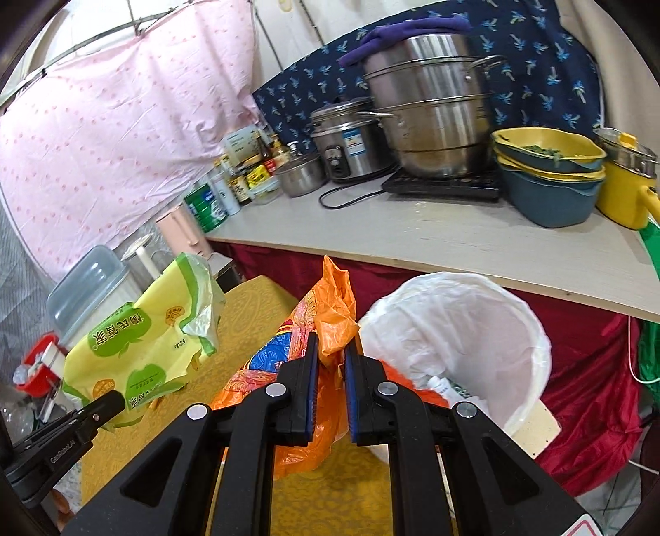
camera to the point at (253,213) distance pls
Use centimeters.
92.0 centimeters

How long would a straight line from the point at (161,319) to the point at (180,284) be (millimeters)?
31 millimeters

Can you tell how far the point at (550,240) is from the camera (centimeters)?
29.9 centimeters

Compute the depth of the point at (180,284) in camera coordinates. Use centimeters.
15.9 centimeters

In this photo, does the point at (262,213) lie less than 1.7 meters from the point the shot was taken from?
yes

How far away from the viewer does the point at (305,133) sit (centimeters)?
109.0 centimeters

